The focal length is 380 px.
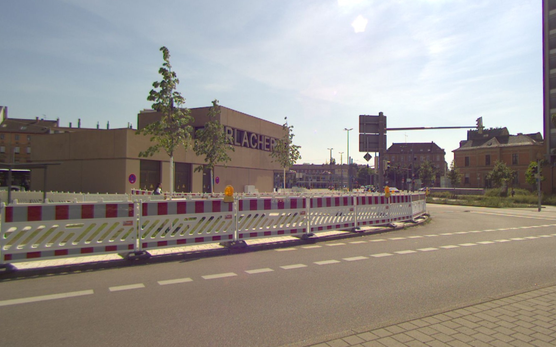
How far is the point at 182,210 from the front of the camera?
8.09 metres

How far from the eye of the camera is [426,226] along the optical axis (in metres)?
12.6

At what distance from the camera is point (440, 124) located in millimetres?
25764

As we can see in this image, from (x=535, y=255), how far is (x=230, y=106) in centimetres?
2734

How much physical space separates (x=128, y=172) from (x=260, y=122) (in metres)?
16.4

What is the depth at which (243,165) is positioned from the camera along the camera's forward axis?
111 ft

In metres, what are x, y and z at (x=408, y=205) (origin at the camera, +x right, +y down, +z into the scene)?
(5.13, 1.19, 14.68)

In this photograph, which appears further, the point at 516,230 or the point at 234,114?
the point at 234,114

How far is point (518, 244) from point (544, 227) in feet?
16.5

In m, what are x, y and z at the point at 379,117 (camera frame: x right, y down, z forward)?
(6.71, -3.59, 24.71)

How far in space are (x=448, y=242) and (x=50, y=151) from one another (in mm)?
25258

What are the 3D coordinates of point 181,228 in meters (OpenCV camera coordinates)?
(-3.23, 1.78, 12.83)

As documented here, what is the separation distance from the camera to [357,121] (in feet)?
82.1

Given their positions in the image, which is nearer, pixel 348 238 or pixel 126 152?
pixel 348 238

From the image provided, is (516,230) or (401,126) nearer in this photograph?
(516,230)

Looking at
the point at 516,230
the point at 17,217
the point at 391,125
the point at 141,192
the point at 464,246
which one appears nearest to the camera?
the point at 17,217

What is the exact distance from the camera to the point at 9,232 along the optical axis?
44.2 ft

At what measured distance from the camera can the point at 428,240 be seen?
9316mm

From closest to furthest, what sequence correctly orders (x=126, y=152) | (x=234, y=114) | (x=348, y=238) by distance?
(x=348, y=238) < (x=126, y=152) < (x=234, y=114)

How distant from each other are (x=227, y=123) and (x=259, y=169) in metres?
6.29

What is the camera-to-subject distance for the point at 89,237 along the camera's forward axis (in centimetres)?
1097

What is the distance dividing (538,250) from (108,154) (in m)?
21.9

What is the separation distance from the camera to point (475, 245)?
8.31 metres
